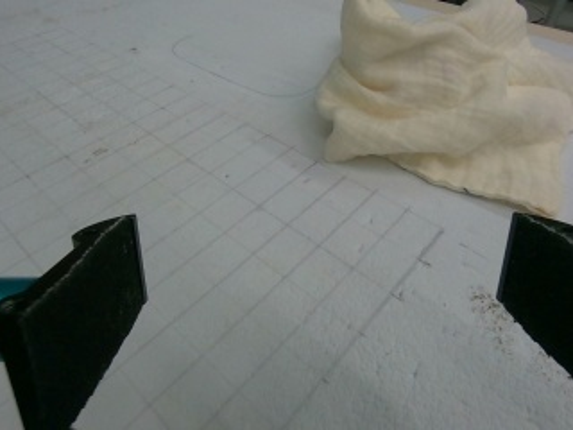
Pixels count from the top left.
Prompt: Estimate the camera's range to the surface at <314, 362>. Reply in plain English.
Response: Around 14.3 centimeters.

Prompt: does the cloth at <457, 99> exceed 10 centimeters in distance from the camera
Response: yes

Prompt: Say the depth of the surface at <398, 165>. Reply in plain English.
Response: Estimated at 22.1 centimeters.

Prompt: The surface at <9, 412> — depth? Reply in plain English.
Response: Looks like 13.0 centimeters.

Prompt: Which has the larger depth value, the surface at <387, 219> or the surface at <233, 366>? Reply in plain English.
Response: That would be the surface at <387, 219>.

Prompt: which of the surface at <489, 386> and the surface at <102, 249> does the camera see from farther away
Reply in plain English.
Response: It would be the surface at <489, 386>.

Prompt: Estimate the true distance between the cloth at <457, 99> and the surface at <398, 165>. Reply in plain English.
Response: The distance is about 4.7 centimeters.

